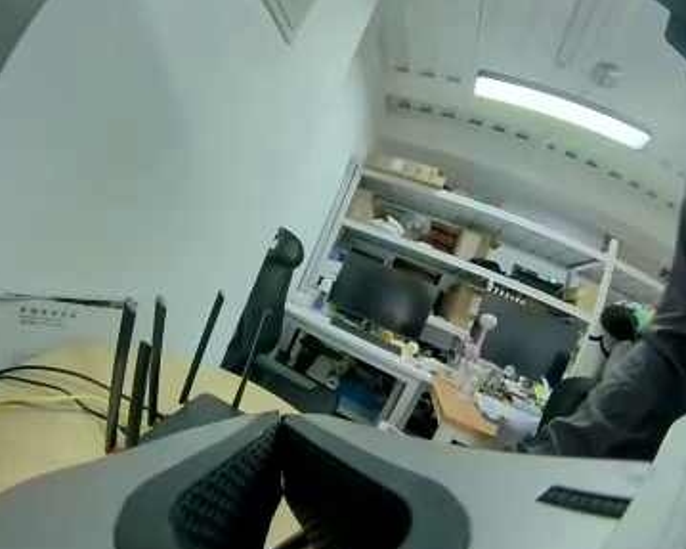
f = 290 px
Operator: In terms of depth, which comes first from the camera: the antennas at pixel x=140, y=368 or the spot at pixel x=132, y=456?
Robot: The spot at pixel x=132, y=456
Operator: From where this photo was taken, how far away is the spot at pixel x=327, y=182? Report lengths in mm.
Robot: 2035mm
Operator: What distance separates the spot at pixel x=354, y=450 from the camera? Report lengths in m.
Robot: 0.076m
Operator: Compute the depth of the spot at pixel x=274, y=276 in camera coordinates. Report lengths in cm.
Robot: 139.4cm
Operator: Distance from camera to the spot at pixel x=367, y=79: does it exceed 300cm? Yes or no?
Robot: No
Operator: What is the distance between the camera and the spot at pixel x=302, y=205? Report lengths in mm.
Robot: 1784mm
